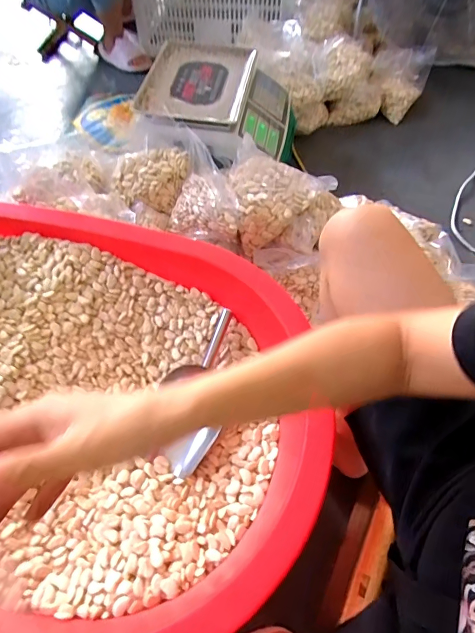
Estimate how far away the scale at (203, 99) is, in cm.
96.6
